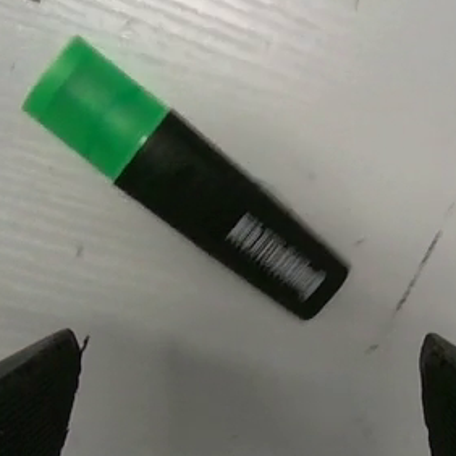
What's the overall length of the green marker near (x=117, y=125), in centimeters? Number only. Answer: 10.3
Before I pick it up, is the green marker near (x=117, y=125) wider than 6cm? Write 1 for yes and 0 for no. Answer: 0
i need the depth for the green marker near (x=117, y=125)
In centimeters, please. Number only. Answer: 17.3
